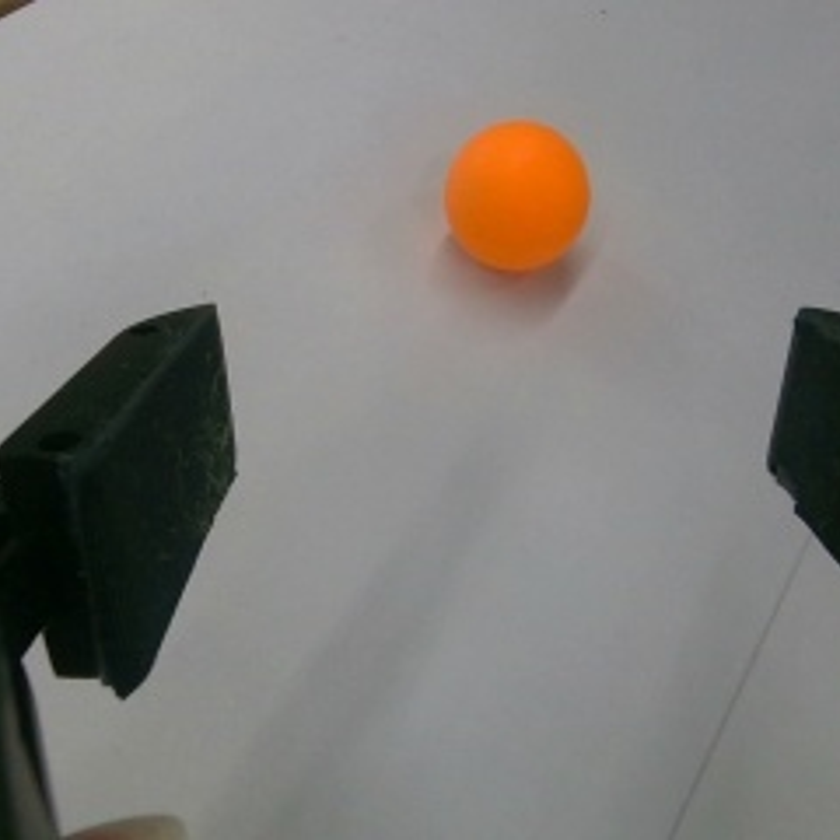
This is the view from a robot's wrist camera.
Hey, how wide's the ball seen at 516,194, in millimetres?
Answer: 38 millimetres
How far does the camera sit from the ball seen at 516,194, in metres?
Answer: 0.193 metres
